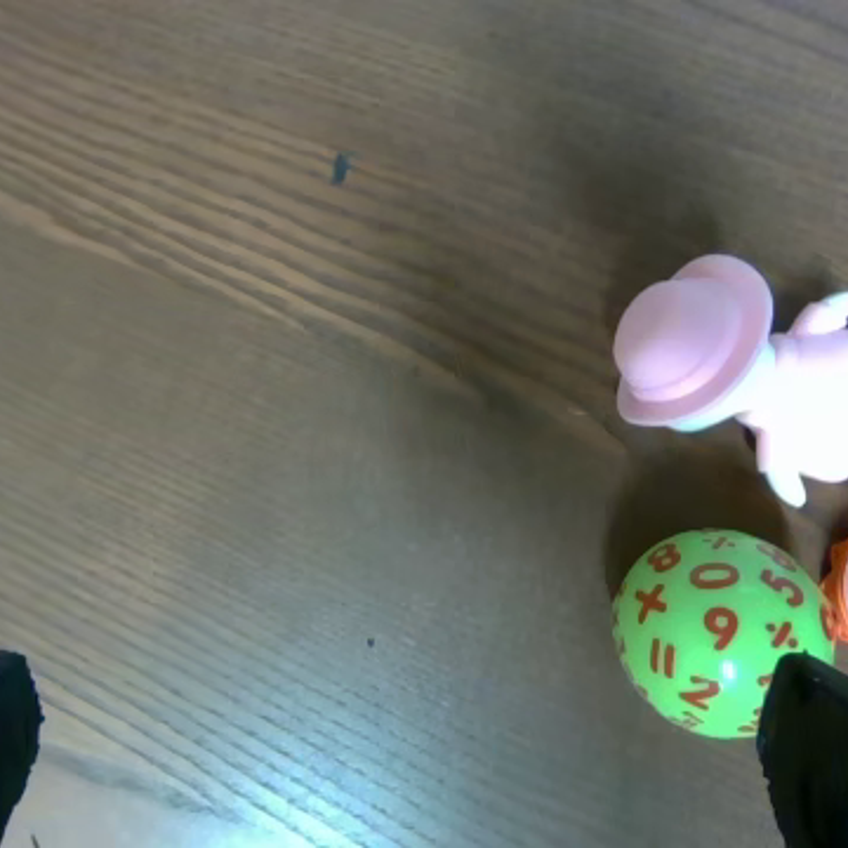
- Of the two sideways gaps around the green numbered ball at (717,601), is the gap to the left border the smaller one?
- No.
- Viewed in portrait after a clockwise quarter-turn, does the green numbered ball at (717,601) lie toward the top or bottom?
- Bottom.
